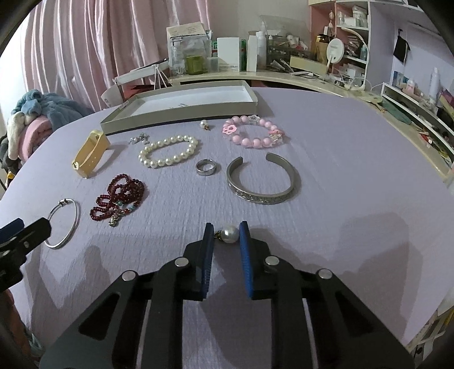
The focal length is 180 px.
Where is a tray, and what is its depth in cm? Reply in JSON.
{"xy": [164, 101], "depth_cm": 37.5}
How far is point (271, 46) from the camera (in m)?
0.769
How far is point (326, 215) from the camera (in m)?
0.135
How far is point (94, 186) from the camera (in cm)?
17.5
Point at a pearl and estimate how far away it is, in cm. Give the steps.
Location: (229, 235)
Endpoints: (229, 224), (229, 243)
Apparent size = 243 - 224 = 19 px
True size ~ 1.4 cm
Distance from the camera = focal length * true size / apparent size = 180 * 1.4 / 19 = 13.3 cm
